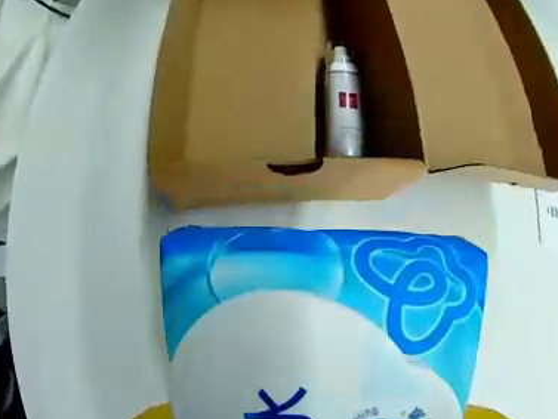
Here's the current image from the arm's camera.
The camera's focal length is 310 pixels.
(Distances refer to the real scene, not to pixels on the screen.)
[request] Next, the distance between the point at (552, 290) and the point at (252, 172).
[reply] about 36.4 cm
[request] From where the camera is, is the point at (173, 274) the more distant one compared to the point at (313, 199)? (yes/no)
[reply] no
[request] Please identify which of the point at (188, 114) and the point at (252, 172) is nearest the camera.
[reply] the point at (252, 172)
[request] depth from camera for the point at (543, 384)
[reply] about 23.2 cm
